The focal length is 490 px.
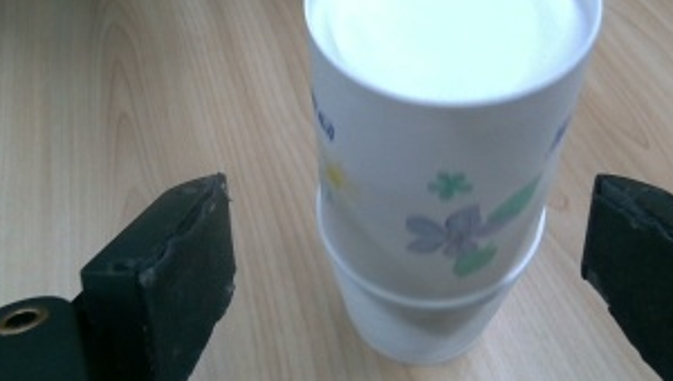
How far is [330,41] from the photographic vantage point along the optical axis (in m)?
0.092

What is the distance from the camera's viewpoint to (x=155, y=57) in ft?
1.112

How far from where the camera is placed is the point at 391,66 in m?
0.090

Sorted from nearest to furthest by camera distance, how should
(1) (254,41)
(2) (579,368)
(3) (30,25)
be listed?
(2) (579,368) → (1) (254,41) → (3) (30,25)

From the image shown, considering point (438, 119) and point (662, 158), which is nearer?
point (438, 119)

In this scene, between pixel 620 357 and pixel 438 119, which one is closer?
pixel 438 119

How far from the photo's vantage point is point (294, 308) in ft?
0.805

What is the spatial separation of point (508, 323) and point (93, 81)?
0.979ft

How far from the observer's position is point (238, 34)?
1.119 ft

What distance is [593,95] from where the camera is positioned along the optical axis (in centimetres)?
28.4

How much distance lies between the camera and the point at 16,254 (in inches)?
10.95

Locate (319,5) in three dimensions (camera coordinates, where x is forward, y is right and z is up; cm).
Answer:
(9.8, -0.3, 3.7)

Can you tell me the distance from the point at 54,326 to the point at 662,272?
3.39 inches

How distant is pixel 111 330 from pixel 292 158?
0.222 metres

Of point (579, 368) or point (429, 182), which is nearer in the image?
point (429, 182)

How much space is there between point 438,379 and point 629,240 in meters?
0.164

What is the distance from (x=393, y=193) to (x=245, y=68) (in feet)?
0.820

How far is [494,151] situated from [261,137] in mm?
224

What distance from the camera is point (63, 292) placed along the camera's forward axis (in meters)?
0.264

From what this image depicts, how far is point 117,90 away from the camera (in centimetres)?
32.8

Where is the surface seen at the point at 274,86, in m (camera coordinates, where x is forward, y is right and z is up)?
(0.315, -0.039, 0.067)

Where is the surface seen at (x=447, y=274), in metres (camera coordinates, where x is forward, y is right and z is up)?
(0.124, 0.029, -0.022)

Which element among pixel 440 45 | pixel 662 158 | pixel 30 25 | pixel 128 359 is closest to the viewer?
pixel 128 359
